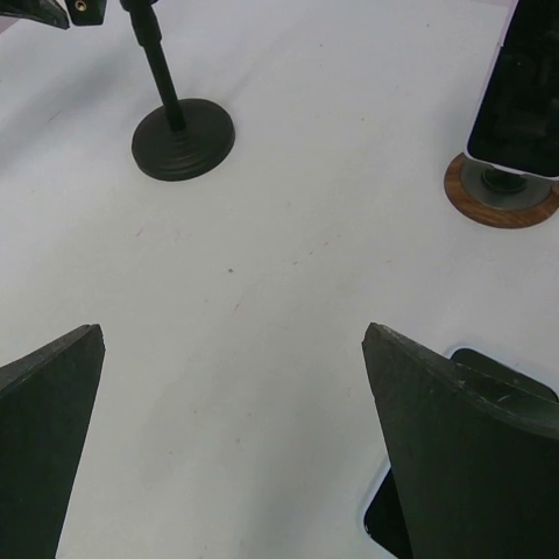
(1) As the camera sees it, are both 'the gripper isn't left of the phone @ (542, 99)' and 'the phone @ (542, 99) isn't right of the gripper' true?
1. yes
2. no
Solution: 2. no
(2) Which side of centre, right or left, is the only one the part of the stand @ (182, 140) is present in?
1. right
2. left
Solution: 2. left
